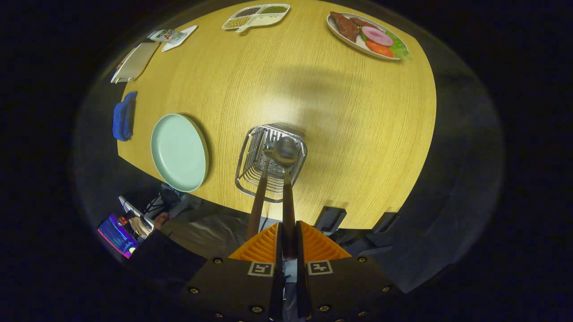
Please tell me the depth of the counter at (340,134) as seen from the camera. 24.7 centimetres.
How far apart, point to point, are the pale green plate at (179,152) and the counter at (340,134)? 37.1 centimetres.
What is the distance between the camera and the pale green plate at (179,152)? 29.0 centimetres.
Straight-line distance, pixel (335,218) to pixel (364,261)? 25.1 centimetres.
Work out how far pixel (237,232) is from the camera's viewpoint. 43.2 centimetres.
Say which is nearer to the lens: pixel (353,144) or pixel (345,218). Pixel (353,144).
